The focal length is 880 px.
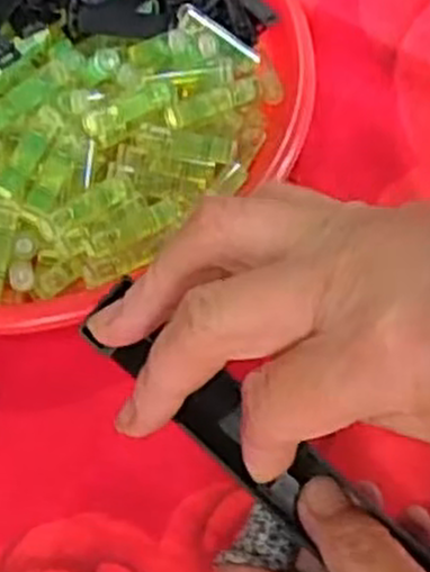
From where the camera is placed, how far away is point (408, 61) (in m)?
0.428

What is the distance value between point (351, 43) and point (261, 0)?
5.2 cm

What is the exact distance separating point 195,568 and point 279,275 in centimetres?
13.3

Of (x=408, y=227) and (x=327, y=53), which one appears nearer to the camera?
(x=408, y=227)

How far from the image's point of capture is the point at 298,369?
0.229 meters

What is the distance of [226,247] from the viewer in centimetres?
24.9

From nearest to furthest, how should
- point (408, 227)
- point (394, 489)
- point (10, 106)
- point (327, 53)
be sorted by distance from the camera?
point (408, 227)
point (394, 489)
point (10, 106)
point (327, 53)

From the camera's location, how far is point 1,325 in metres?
0.327

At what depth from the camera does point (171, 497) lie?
1.054 ft

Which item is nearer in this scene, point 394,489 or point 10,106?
point 394,489

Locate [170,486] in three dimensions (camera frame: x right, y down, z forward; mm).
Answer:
(-17, 75, 323)

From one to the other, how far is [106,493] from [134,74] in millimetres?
170

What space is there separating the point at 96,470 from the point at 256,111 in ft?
0.537

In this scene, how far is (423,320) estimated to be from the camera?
21.1 centimetres

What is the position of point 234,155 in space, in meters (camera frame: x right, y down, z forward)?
(0.007, -0.052, 0.367)

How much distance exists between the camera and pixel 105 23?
1.207 feet

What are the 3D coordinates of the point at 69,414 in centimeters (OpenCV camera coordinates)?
(-5.6, 4.9, 33.2)

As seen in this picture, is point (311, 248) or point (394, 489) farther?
point (394, 489)

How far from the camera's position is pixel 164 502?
0.320 m

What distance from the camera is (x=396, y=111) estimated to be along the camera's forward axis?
0.417m

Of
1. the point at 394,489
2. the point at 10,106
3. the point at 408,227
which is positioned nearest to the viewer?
the point at 408,227

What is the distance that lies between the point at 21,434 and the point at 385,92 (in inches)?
8.95

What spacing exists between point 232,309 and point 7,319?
12.7cm
